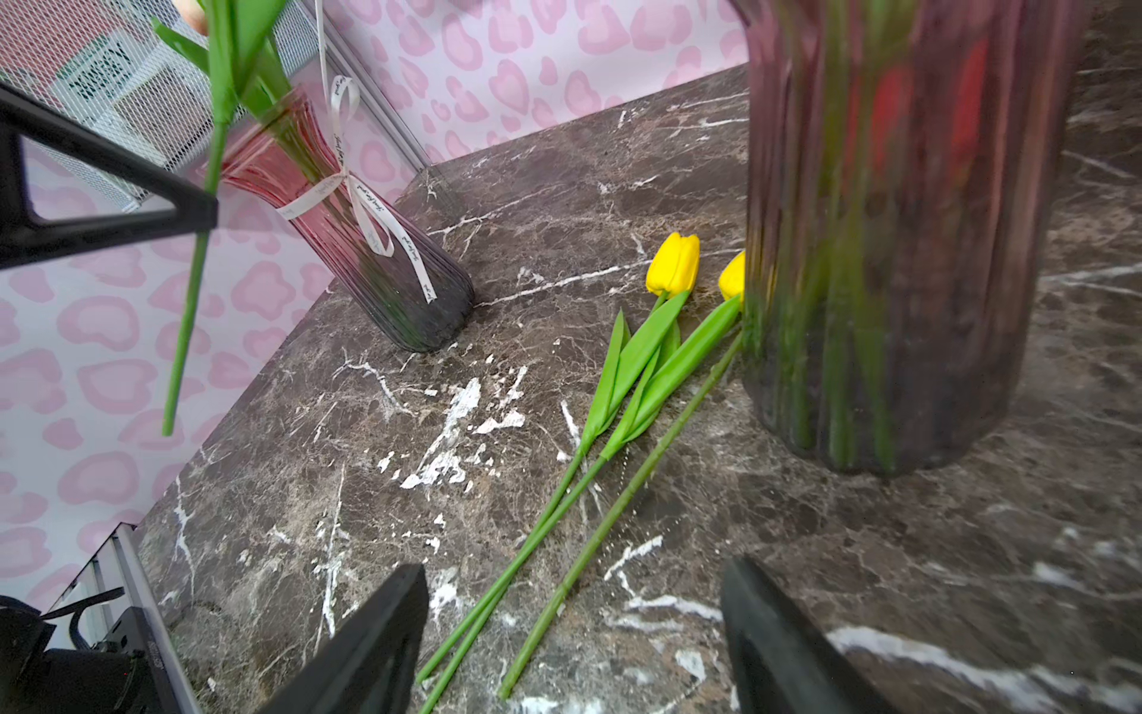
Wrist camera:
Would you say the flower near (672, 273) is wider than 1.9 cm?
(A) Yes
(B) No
A
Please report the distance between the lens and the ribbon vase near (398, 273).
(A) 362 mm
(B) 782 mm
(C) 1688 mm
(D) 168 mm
A
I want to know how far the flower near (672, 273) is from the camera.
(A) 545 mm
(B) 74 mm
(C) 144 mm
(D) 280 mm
D
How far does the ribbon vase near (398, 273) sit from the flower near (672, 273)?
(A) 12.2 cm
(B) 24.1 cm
B
